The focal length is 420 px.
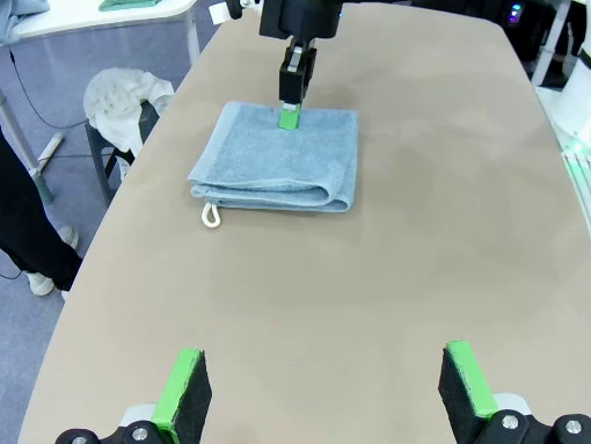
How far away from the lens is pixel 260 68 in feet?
2.198

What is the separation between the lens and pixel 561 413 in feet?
1.021

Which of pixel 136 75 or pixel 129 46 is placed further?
pixel 129 46

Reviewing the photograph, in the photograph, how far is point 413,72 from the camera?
662mm

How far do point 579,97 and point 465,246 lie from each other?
572 millimetres

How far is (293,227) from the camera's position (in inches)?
18.02

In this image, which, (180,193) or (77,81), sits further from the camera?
(77,81)

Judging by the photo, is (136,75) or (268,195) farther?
(136,75)

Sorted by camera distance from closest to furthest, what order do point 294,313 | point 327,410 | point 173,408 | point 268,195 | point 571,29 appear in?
1. point 173,408
2. point 327,410
3. point 294,313
4. point 268,195
5. point 571,29

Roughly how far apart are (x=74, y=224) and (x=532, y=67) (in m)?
2.880

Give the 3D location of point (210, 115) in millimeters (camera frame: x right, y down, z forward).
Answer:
(-125, -155, 593)

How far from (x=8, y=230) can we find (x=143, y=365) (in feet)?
3.124

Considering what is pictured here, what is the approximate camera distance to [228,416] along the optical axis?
0.330m

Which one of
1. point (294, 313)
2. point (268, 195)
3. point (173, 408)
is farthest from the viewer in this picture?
point (268, 195)

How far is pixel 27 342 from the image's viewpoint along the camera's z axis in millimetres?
1293

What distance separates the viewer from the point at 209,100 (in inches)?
24.28

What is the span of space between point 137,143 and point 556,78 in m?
2.634

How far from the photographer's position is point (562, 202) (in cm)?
47.7

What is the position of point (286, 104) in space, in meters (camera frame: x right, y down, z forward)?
(-0.011, -0.140, 0.491)

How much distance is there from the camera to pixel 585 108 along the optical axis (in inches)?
27.98

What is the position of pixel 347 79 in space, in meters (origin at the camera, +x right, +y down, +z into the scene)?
(0.080, -0.229, 0.645)

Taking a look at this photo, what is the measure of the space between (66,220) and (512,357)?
178.0 centimetres

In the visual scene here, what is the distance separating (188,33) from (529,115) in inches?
39.17
